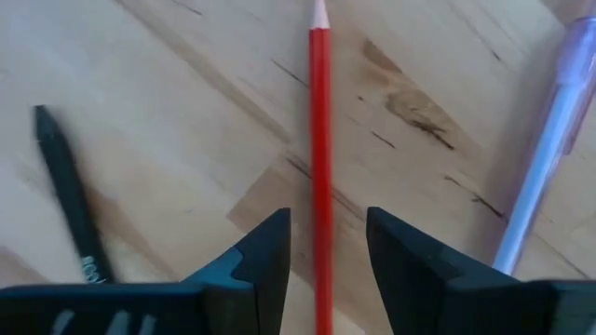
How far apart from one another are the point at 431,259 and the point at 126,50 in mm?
123

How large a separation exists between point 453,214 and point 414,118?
4.0cm

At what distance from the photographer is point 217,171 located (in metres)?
0.119

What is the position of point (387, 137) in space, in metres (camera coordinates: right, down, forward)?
(0.030, -0.011, 0.109)

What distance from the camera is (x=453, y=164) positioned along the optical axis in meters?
0.109

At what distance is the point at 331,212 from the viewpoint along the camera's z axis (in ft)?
0.382

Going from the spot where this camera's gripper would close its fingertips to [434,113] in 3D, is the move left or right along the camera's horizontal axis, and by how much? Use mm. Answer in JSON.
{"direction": "right", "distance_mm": 35}

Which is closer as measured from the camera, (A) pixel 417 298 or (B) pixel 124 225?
(A) pixel 417 298

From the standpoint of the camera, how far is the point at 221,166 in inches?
4.66

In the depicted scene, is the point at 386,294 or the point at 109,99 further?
the point at 109,99

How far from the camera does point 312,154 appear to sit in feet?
0.367

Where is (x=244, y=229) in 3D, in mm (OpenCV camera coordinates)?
(-24, 25, 124)

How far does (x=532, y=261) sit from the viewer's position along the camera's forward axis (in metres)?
0.114

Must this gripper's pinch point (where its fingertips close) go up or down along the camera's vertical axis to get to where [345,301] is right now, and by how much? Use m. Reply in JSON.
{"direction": "down", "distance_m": 0.038}

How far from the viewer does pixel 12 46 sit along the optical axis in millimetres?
116

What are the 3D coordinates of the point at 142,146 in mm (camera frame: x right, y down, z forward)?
(-64, -9, 120)

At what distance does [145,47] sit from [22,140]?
6.9 cm

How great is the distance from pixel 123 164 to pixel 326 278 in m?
0.095

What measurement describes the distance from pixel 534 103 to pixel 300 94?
80 mm

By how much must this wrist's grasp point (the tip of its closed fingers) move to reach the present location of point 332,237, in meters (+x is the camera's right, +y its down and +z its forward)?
(0.001, 0.009, 0.011)

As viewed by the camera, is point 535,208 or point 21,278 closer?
point 535,208

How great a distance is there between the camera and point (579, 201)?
0.108m

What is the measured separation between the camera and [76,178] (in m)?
0.124

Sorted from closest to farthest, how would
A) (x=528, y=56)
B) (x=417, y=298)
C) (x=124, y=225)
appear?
(x=417, y=298)
(x=528, y=56)
(x=124, y=225)

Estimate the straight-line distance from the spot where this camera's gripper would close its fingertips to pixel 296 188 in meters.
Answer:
0.019

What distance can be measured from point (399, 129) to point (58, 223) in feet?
0.495

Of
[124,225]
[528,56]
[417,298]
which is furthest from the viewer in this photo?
[124,225]
